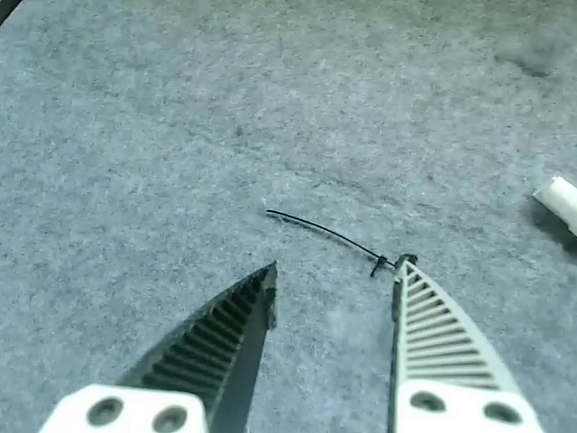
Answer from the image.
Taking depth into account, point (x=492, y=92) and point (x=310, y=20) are 0.138 meters apart.
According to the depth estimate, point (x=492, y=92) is 0.253 meters from the camera.
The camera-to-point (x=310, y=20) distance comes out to 0.302 meters.
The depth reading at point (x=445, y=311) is 0.106 meters.
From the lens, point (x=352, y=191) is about 0.249 meters away.
